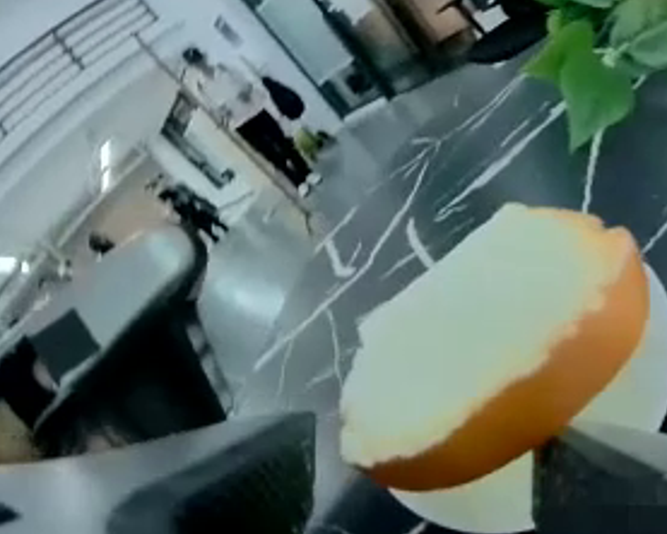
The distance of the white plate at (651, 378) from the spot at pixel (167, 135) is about 5.80 m.
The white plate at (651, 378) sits 0.09 m from the camera.
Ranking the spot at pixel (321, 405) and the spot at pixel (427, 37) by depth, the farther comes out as the spot at pixel (427, 37).
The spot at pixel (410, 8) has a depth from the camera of 2.95 m.
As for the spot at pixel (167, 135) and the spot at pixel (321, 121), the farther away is the spot at pixel (167, 135).
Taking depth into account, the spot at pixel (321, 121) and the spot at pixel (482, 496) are 4.57 m apart.
